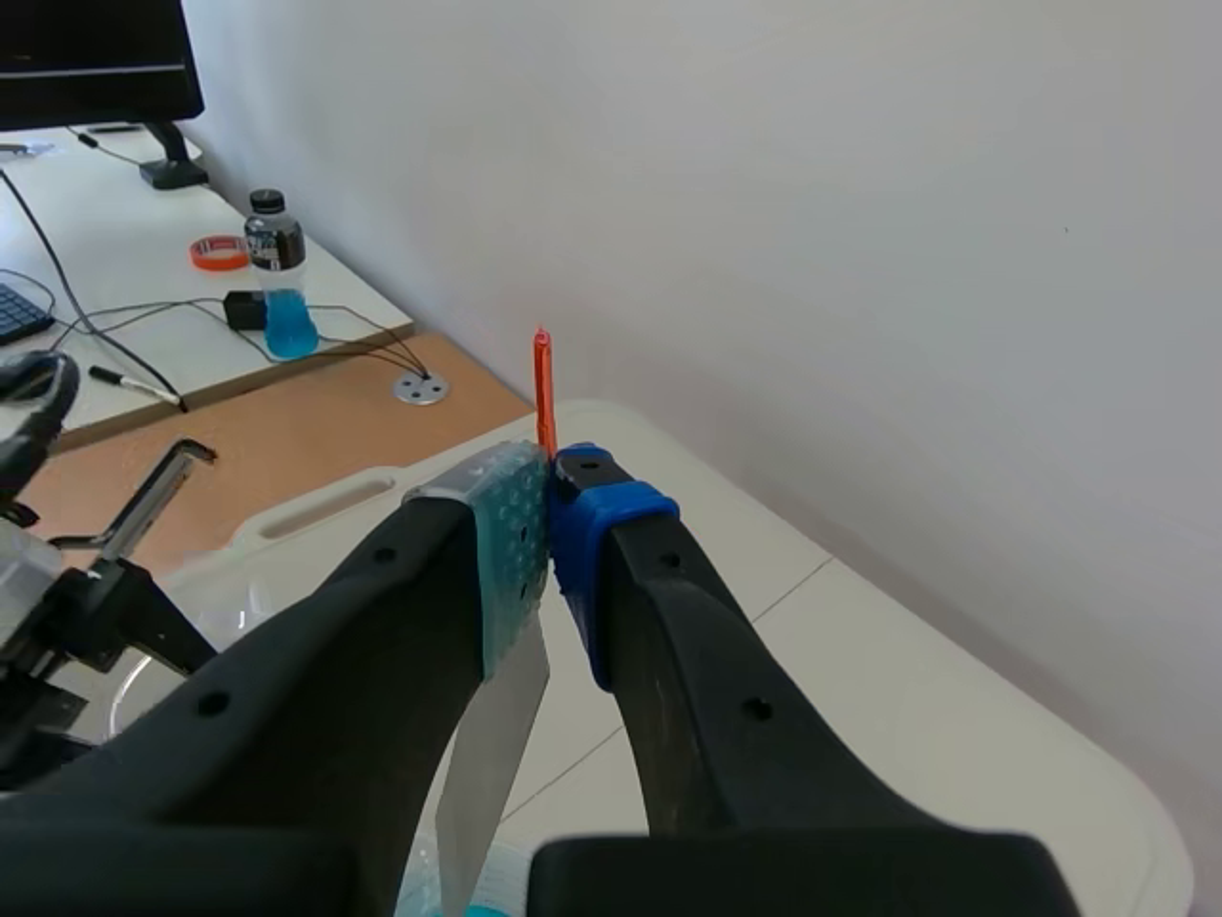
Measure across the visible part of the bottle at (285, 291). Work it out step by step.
Actual size: about 22.4 cm
Endpoints: (265, 190), (298, 355)
Size in the image = sqrt((298 - 265)^2 + (355 - 190)^2) = 168 px
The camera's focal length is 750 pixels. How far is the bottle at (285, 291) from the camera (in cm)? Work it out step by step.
Distance from the camera = focal length * actual size / size in the image = 750 * 22.4 / 168 = 100.0 cm
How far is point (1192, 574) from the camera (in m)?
0.524
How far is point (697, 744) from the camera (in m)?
0.063
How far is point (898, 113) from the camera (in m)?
0.554
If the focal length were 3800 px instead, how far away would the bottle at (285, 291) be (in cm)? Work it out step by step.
Distance from the camera = focal length * actual size / size in the image = 3800 * 22.4 / 168 = 506.7 cm
